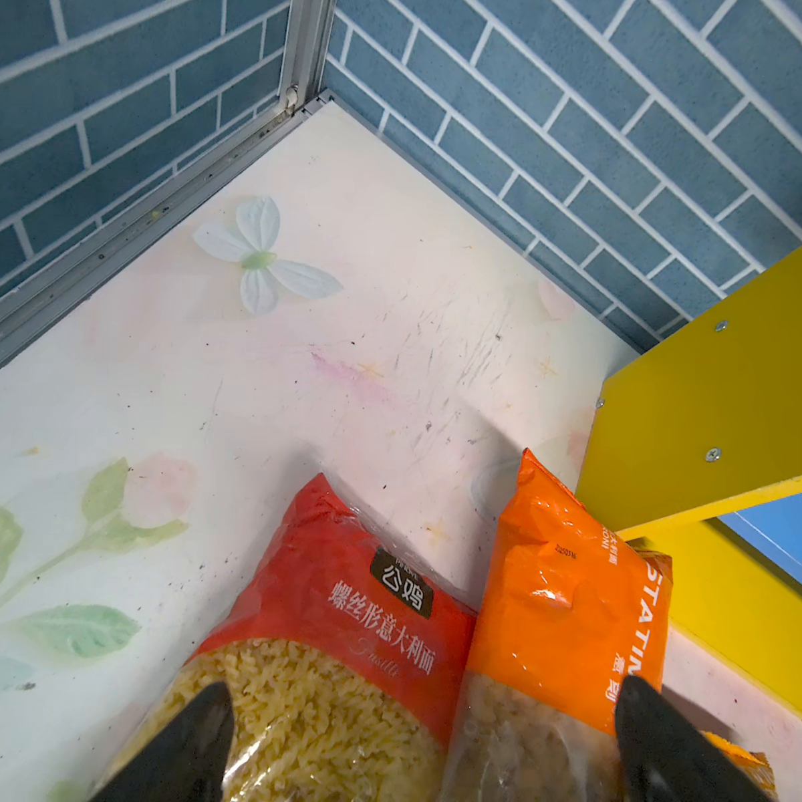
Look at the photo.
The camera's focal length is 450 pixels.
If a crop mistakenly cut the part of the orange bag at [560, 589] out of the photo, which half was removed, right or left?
right
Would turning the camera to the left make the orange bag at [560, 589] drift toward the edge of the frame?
yes
